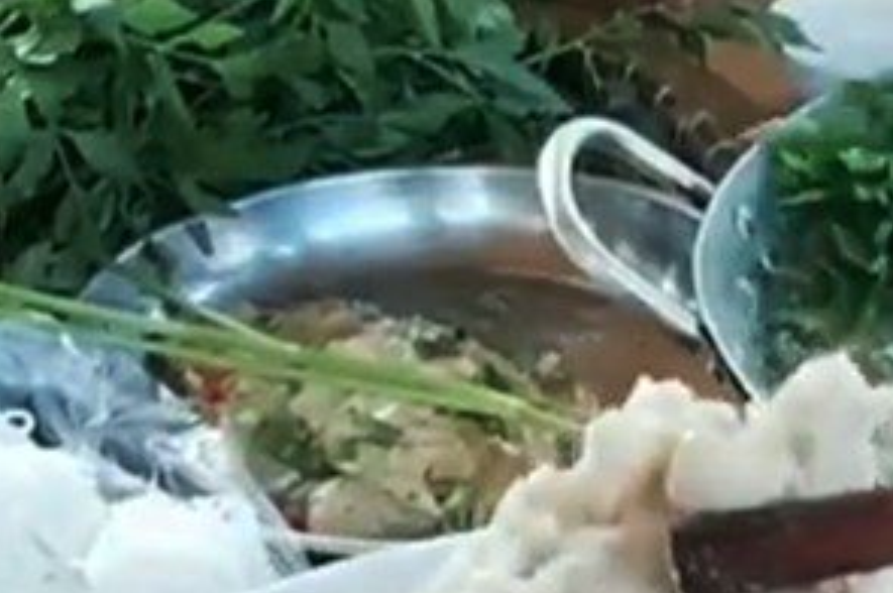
- What's the camera's distance to the plate of food at (419, 337) in feet? Reply in plain English.
- Close to 4.0ft.
